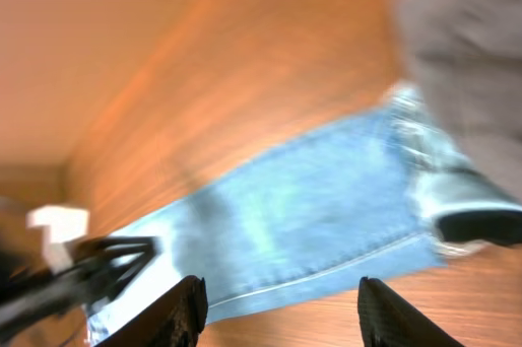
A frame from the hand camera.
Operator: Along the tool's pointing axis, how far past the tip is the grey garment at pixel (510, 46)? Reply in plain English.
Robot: Estimated 113 mm.
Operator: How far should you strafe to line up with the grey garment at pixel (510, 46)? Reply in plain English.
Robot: Looks like 119 mm right.
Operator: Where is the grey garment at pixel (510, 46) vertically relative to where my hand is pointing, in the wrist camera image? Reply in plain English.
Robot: Around 60 mm up, I think.
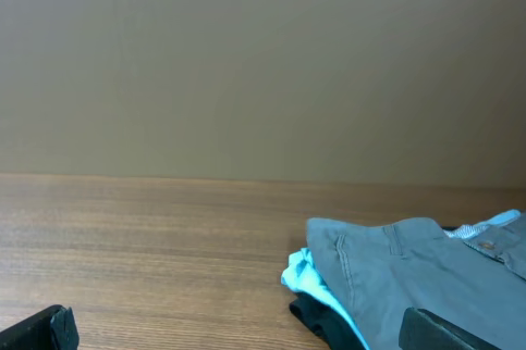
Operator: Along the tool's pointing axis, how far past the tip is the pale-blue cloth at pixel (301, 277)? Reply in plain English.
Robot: Estimated 225 mm.
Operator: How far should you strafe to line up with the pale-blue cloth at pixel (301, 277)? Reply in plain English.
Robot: Looks like 63 mm right.
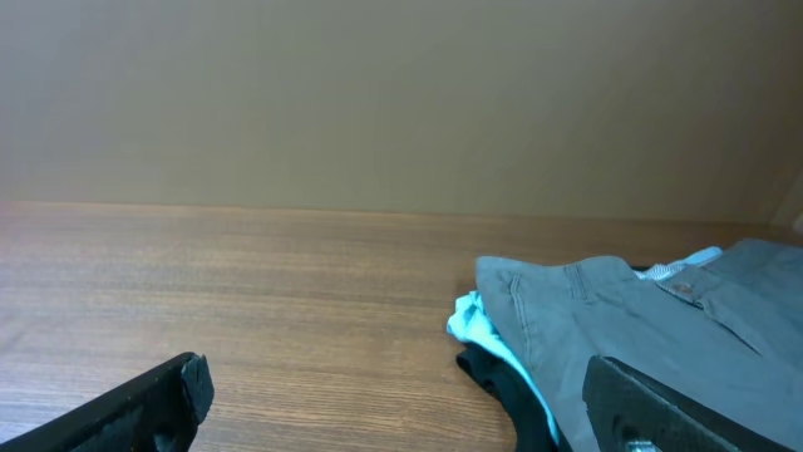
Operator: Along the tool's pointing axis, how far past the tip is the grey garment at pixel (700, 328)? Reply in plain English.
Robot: Estimated 208 mm.
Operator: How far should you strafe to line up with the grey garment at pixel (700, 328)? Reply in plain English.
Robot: Looks like 259 mm right.
